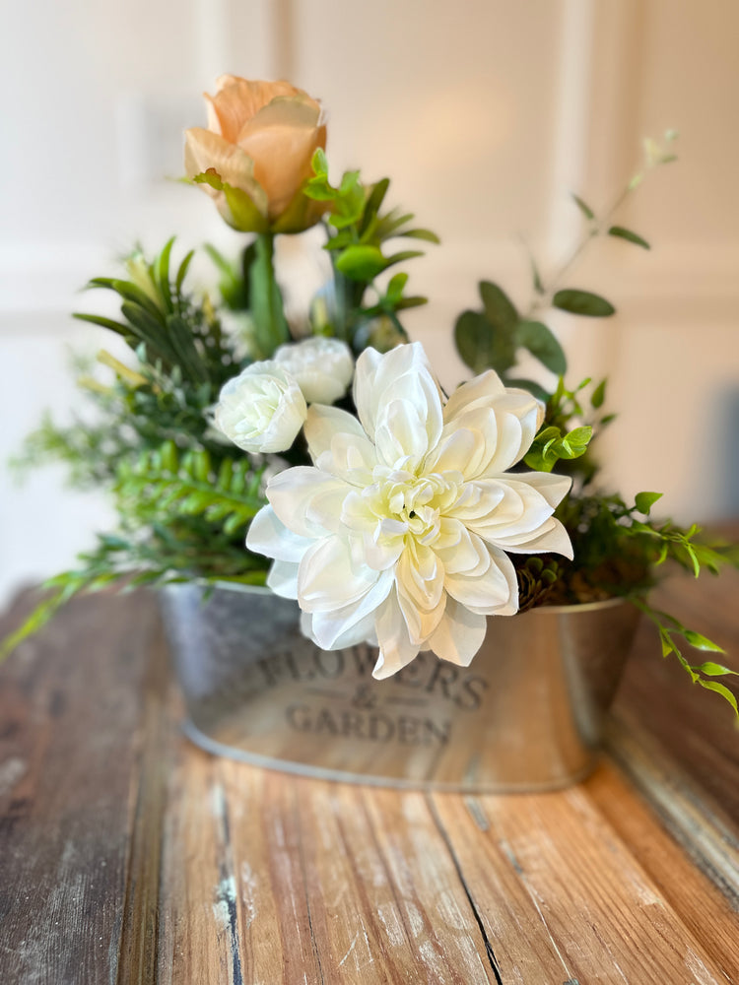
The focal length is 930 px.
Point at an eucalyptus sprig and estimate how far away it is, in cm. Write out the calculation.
Location: (525, 322)
Endpoints: (480, 371), (675, 133)
Size in pixels = √((675 - 480)² + (371 - 133)²) = 308 px
Physical size ≈ 17.0 cm
Depth = focal length × physical size / size in pixels = 930 × 17.0 / 308 = 51.3 cm
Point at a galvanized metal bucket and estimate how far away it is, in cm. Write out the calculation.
Location: (403, 710)
Endpoints: (182, 683), (604, 710)
Size in pixels = √((604 - 182)² + (710 - 683)²) = 423 px
Physical size ≈ 23.7 cm
Depth = focal length × physical size / size in pixels = 930 × 23.7 / 423 = 52.1 cm
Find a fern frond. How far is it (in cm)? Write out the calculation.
Location: (188, 487)
Endpoints: (117, 479), (265, 500)
Size in pixels = √((265 - 117)² + (500 - 479)²) = 149 px
Physical size ≈ 8.1 cm
Depth = focal length × physical size / size in pixels = 930 × 8.1 / 149 = 50.6 cm
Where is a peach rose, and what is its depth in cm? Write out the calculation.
Location: (258, 154)
Endpoints: (244, 79), (272, 230)
Size in pixels = √((272 - 244)² + (230 - 79)²) = 154 px
Physical size ≈ 7.4 cm
Depth = focal length × physical size / size in pixels = 930 × 7.4 / 154 = 44.7 cm
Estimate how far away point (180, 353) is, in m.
0.492
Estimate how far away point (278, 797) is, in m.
0.537
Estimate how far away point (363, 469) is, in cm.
41.8
